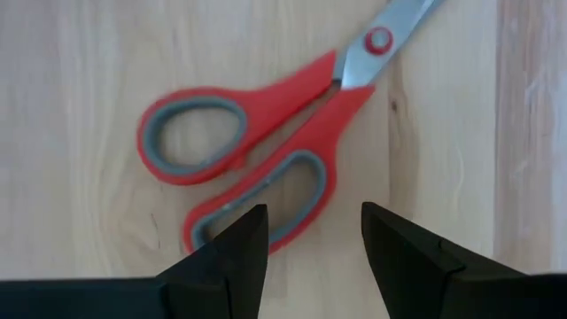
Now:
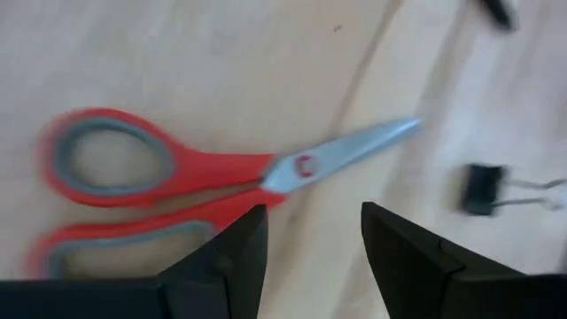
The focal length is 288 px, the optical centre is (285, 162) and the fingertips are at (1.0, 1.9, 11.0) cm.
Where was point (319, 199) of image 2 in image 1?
[413, 71]
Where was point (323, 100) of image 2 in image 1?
out of view
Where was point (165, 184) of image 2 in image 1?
[243, 136]
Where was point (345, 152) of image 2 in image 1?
[416, 3]
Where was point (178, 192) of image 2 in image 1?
[262, 135]
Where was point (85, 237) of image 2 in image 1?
[212, 209]
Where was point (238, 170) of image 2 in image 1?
[308, 82]
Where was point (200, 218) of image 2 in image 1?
[293, 150]
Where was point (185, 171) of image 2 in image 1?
[257, 114]
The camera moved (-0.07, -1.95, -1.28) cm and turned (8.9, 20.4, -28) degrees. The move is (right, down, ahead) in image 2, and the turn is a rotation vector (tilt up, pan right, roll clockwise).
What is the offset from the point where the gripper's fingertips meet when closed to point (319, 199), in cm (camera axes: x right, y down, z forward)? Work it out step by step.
Match in image 1: (413, 71)
Lens distortion: small
Without the rotation = (413, 71) rotated by (-8.9, -20.4, 28) degrees = (319, 162)
Disparity in y = 162 − 199 = -37 px
Pixels from centre = 162 − 162 = 0 px
Depth = (focal length × move down − pixels from centre × move ahead) / disparity = (288 × (-1.95) − 0 × (-1.28)) / (-37) = (-561.6 − 0) / (-37) = -561.6 / (-37) = 15.2 cm
Right of the camera = (x − centre x) × depth / focal length = (319 − 285) × 15.2 / 288 = 1.8 cm
Down from the camera = (y − centre y) × depth / focal length = (199 − 162) × 15.2 / 288 = 2.0 cm
From the fingertips = (right, down, depth) − fingertips = (1.8, 2.0, 15.2) − (1.0, 1.9, 11.0) = (0.8, 0.1, 4.2) cm
Between the fingers? no
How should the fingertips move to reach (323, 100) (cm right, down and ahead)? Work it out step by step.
Match in image 1: out of view, so can't triangulate
Depth ≈ 14.9 cm
Right of the camera = (x − centre x) × depth / focal length = (323 − 285) × 14.9 / 288 = 2.0 cm
Down from the camera = (y − centre y) × depth / focal length = (100 − 162) × 14.9 / 288 = -3.2 cm
From the fingertips = (right, down, depth) − fingertips = (2.0, -3.2, 14.9) − (1.0, 1.9, 11.0) = (1.0, -5.1, 3.9) cm
Between the fingers? no
